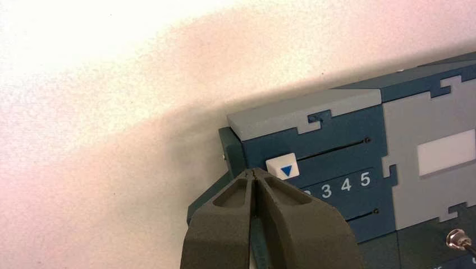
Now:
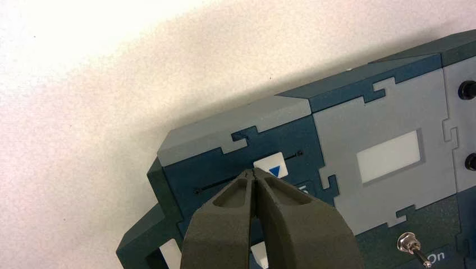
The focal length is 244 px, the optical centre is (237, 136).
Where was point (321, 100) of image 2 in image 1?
[392, 91]
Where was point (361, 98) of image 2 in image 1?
[428, 93]
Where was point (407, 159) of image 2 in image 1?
[463, 157]
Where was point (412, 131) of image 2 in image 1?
[470, 130]
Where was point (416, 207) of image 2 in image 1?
[468, 204]
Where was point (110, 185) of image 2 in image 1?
[161, 164]
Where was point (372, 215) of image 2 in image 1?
[425, 208]
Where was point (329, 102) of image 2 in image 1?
[398, 94]
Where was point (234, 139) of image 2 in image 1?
[310, 121]
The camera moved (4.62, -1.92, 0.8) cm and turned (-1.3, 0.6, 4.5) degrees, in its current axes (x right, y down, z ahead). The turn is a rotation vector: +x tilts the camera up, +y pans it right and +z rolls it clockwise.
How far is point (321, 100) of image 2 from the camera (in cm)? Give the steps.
In image 1: (392, 91)
Lens distortion: small
With the camera's turn undone = (392, 91) rotated by (1.3, -0.6, -4.5) degrees = (385, 74)
Parallax in x = 385 - 321 = 64 px
Pixels from centre = 385 - 237 = 148 px
Depth = (focal length · move right - pixels from centre · move ahead) / parallax = (244 · 4.62 - 148 · 0.8) / 64 = (1127.28 - 118.4) / 64 = 1008.88 / 64 = 15.8 cm
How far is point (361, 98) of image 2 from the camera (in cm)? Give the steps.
In image 1: (428, 93)
Lens distortion: small
With the camera's turn undone = (428, 93) rotated by (1.3, -0.6, -4.5) degrees = (421, 73)
Parallax in x = 421 - 361 = 60 px
Pixels from centre = 421 - 237 = 184 px
Depth = (focal length · move right - pixels from centre · move ahead) / parallax = (244 · 4.62 - 184 · 0.8) / 60 = (1127.28 - 147.2) / 60 = 980.08 / 60 = 16.3 cm
